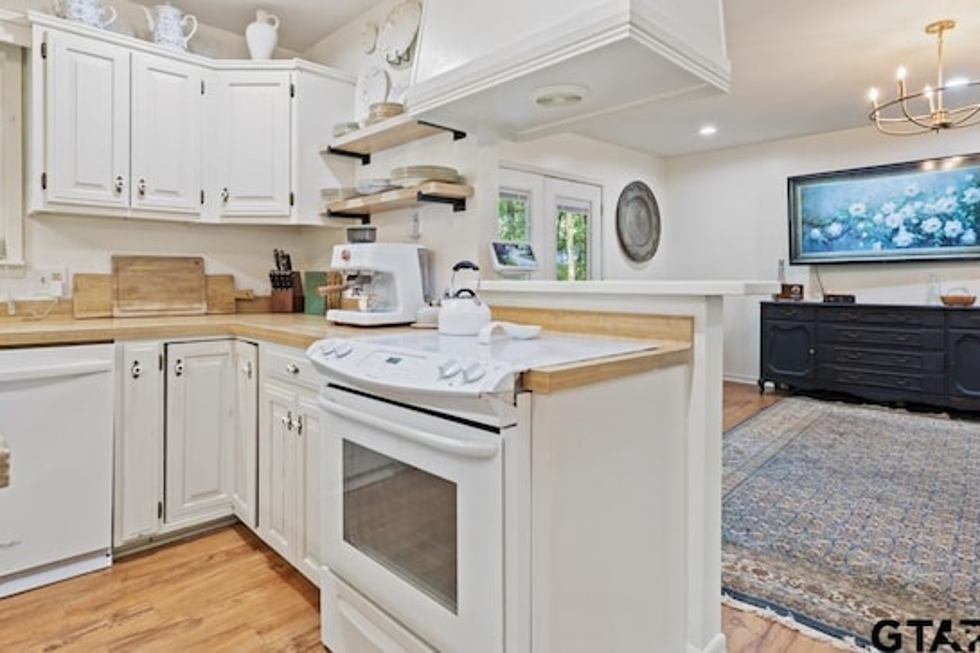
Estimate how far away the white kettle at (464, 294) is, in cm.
177.9
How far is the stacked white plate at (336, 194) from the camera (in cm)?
272.1
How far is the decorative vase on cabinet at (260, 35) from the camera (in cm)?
283.2
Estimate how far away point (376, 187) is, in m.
2.385
